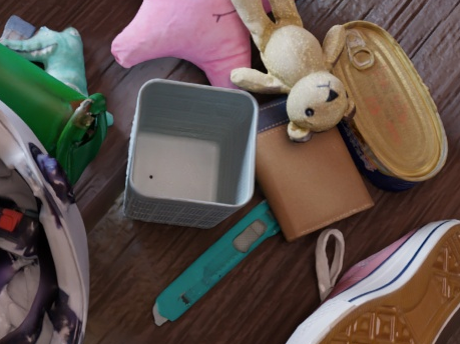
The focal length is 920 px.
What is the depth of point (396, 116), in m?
0.76
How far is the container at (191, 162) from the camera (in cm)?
71.2
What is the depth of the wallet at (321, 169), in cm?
76.5
